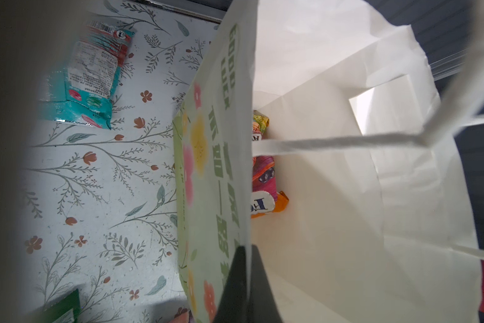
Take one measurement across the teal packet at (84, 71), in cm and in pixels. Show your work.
Actual size ≈ 13.2 cm
Edges: (72, 123), (97, 21)
Size in pixels = √((97 - 72)² + (123 - 21)²) = 105 px
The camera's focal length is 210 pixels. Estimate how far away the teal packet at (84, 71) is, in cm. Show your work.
Depth = focal length × actual size / size in pixels = 210 × 13.2 / 105 = 26.4 cm
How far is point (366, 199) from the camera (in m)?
0.21
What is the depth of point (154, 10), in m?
0.34
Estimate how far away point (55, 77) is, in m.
0.25
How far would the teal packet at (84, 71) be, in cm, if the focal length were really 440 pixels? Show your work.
Depth = focal length × actual size / size in pixels = 440 × 13.2 / 105 = 55.3 cm
